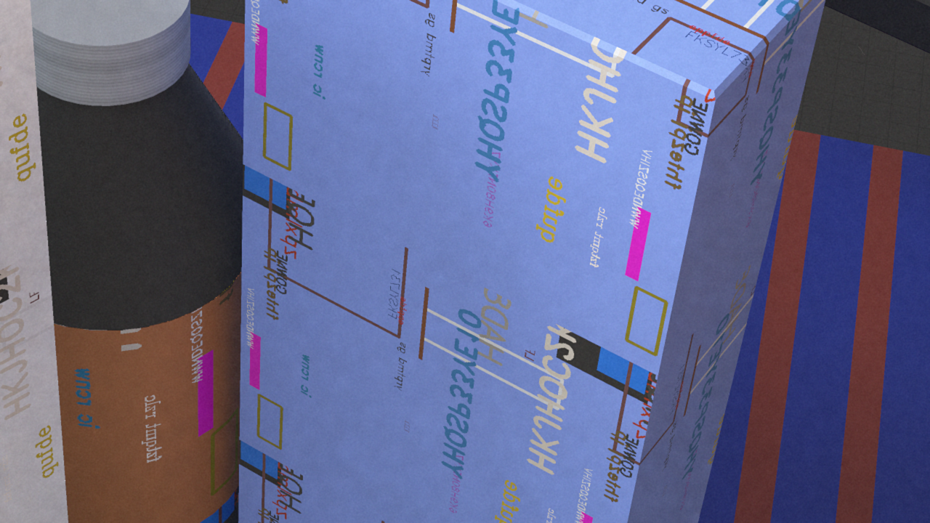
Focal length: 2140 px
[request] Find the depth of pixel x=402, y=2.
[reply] 32.3 cm
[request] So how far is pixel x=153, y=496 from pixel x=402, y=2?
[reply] 14.0 cm
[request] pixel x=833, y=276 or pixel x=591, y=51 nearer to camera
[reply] pixel x=591, y=51
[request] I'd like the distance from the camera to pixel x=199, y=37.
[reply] 58.3 cm
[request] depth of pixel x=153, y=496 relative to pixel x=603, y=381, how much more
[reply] 7.5 cm
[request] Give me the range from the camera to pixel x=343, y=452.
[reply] 39.8 cm
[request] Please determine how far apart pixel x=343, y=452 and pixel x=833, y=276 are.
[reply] 18.1 cm
